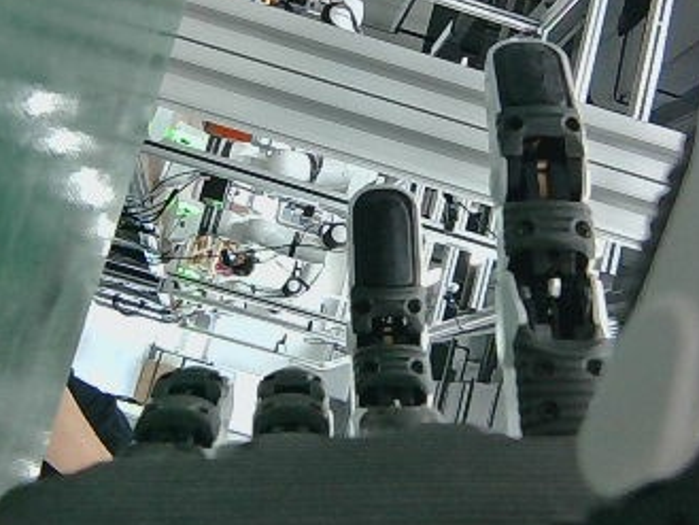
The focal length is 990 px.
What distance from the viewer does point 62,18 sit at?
146mm

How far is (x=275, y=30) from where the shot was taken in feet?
1.605

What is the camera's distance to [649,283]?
0.081m

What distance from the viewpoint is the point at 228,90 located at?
1.592 feet

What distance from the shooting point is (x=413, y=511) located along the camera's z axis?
0.097m

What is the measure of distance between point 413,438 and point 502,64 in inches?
4.82

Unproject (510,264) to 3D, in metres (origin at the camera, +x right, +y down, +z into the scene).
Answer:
(0.030, 0.000, 0.188)

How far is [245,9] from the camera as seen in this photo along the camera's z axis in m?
0.490

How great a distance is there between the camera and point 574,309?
18.7 cm

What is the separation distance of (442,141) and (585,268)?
308 mm

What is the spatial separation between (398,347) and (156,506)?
0.131m

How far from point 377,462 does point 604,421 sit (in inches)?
1.20

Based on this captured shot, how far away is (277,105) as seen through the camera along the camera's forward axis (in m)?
0.486

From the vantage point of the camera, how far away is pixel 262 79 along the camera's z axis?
486 millimetres

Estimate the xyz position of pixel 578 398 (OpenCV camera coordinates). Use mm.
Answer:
(41, 24, 180)

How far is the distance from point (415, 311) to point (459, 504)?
0.135 metres

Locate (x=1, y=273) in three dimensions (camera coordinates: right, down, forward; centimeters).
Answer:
(-5.7, 0.2, 16.2)
